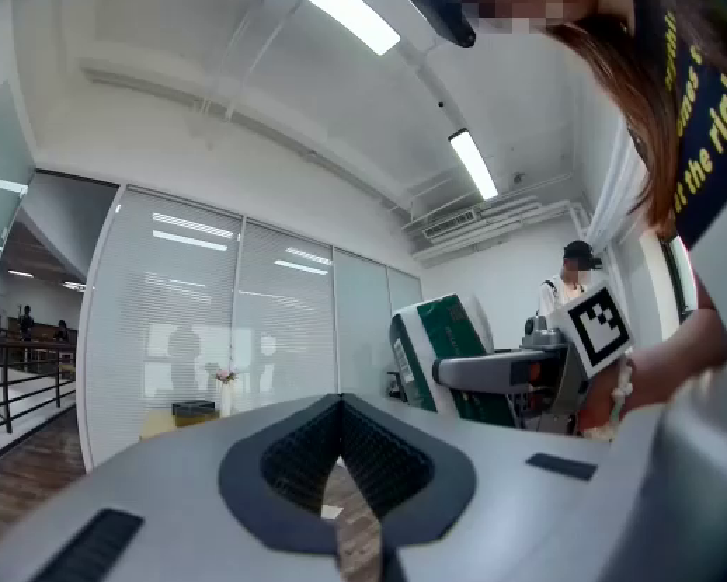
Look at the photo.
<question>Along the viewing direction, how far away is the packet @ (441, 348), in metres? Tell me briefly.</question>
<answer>Close to 0.17 m.</answer>
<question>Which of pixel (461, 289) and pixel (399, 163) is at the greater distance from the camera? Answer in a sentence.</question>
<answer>Pixel (461, 289) sits farther back.</answer>
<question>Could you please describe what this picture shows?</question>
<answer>This is a wide-angle view from a gripper in a white-walled office-like room with glass partitions, where a green and white package, a second device bearing a black and white square marker, and a couple of people can be seen.</answer>
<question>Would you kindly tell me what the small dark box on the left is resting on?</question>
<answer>The small dark box is resting on a yellowish surface.</answer>
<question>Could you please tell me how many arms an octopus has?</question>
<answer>An octopus has eight arms.</answer>
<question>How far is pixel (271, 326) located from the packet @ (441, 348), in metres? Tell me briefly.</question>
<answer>Roughly 1.77 m in a straight line.</answer>
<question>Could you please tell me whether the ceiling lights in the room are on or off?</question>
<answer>The ceiling lights are on.</answer>
